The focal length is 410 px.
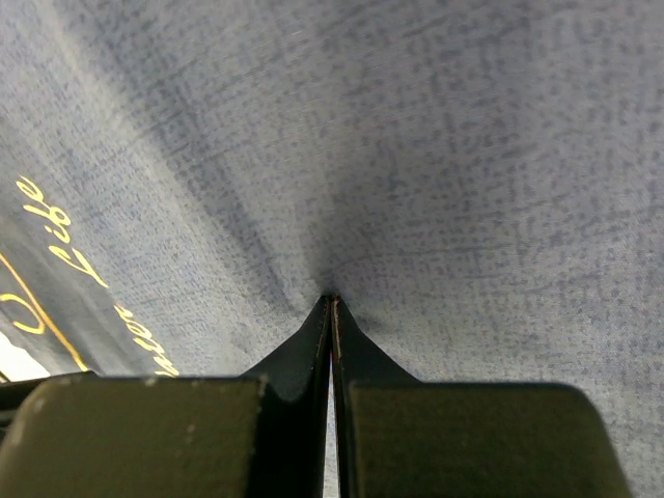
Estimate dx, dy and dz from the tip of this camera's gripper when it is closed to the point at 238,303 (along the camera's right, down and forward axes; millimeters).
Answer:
(-38, 4, 13)

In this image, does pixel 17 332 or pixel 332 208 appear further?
pixel 17 332

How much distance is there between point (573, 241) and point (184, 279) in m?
0.141

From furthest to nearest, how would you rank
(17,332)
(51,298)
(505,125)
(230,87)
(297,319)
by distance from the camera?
(17,332) > (51,298) > (297,319) > (230,87) > (505,125)

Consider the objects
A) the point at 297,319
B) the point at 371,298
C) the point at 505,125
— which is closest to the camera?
the point at 505,125

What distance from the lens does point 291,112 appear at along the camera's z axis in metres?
0.108

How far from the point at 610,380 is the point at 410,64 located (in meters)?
0.104

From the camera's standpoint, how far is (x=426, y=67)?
88mm

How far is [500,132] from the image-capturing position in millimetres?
91

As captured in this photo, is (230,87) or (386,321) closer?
(230,87)

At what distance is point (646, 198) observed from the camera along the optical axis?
86 mm

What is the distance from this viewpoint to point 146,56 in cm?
11.5

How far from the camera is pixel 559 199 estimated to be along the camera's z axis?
9.4 cm

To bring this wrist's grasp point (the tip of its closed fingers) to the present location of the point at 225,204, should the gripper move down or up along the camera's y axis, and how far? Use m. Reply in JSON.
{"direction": "up", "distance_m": 0.032}

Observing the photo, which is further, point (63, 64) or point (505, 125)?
point (63, 64)

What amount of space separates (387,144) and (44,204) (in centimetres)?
16.4

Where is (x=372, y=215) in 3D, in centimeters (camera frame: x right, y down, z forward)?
(1.0, -1.0, 11.5)

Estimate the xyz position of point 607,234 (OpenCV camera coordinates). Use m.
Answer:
(0.063, -0.004, 0.093)

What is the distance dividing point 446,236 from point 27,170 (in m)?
0.174

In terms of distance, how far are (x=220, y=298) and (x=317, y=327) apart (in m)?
0.073

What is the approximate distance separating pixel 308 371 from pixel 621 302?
0.081 meters

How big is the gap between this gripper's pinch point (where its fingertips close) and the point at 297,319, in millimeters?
16

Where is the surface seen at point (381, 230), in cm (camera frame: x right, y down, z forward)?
(1.3, -0.6, 11.6)

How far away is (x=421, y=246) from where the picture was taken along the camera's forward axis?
0.114 meters

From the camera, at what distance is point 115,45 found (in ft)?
0.386

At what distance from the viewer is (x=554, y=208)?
0.313ft

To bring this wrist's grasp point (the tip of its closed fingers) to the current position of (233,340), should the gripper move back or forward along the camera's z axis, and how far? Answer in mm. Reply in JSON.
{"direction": "forward", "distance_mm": 31}
